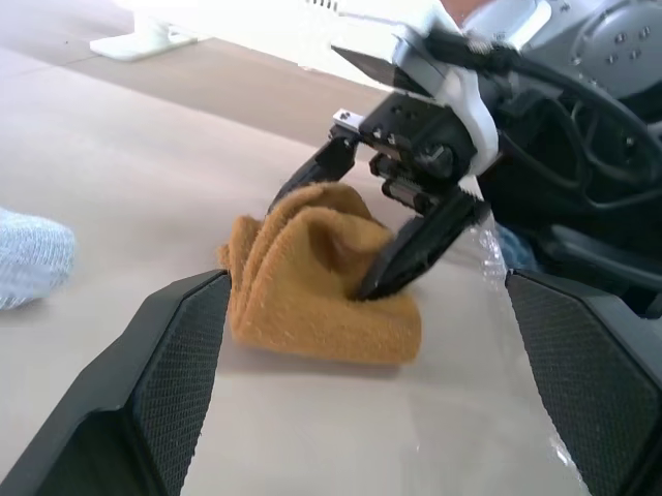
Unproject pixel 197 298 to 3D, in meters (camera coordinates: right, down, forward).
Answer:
(-0.026, 0.009, 0.080)

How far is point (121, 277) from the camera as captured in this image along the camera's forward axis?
175 mm

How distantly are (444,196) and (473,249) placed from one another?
89 mm

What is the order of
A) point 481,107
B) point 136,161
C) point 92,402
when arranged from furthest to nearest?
point 136,161 → point 481,107 → point 92,402

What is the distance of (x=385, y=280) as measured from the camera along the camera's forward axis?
176 mm

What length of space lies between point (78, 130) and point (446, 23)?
0.241 m

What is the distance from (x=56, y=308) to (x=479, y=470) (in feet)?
0.552

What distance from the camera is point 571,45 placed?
208mm

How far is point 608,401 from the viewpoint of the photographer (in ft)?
0.213

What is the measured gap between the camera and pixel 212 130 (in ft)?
1.046

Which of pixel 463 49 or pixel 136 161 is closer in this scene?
pixel 463 49

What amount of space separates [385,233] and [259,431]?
102 mm

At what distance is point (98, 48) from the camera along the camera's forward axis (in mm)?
396

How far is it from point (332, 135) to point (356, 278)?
9.1 cm

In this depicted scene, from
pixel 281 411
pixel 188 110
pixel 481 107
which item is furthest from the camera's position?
pixel 188 110

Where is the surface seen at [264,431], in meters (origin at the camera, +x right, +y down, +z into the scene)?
(-0.022, 0.060, 0.135)

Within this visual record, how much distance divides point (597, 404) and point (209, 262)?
0.546 feet

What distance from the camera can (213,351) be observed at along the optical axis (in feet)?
0.292

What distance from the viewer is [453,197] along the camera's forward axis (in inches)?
7.55

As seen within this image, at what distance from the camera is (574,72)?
210 mm

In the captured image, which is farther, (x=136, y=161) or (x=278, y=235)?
(x=136, y=161)

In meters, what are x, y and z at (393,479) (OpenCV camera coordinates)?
(0.021, 0.076, 0.134)

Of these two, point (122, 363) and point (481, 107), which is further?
point (481, 107)
